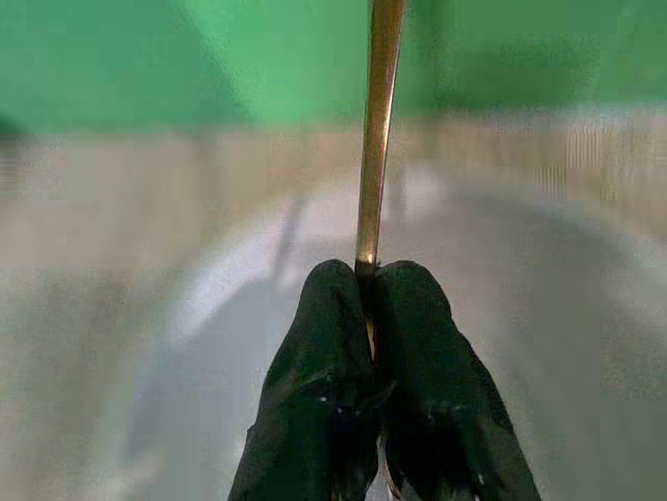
| estimated depth of point (447,183) (inches) | 7 |
| nearer to lens (point (270,44) / point (425,351)) | point (425,351) |
| the thin metal utensil handle near (377,125) depth value (inches) | 3 |
| estimated depth of point (159,193) (inches) | 9 |
